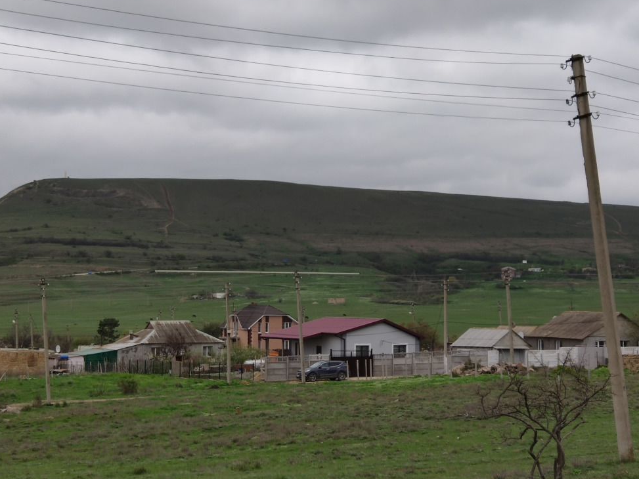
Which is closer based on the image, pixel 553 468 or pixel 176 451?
pixel 553 468

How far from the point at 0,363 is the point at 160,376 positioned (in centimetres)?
1627

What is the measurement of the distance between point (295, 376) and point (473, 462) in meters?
43.8

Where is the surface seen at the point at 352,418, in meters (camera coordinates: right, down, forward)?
(1.40, 7.47, 33.95)

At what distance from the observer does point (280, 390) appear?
5185 cm

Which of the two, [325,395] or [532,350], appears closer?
[325,395]

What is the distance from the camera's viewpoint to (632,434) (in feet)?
87.0

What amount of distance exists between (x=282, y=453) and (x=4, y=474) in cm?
858

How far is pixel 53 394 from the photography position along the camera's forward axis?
53.3 meters

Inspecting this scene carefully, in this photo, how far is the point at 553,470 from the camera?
50.2 ft

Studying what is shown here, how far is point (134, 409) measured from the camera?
1639 inches

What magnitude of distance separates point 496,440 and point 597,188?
10.1 m

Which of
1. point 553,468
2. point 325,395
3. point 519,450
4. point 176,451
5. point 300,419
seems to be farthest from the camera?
point 325,395

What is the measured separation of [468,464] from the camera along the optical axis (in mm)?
21196

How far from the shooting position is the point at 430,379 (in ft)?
181

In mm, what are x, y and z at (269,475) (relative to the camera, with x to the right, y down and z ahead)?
(-1296, 6136, 21104)

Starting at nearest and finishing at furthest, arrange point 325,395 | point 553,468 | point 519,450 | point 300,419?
point 553,468 → point 519,450 → point 300,419 → point 325,395

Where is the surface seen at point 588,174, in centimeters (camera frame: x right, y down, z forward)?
(634, -152, 1923)

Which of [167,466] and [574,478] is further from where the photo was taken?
[167,466]

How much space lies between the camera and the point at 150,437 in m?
31.8

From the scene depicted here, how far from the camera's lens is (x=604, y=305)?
61.0ft

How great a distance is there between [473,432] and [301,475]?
9.41 m

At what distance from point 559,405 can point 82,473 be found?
1545 cm
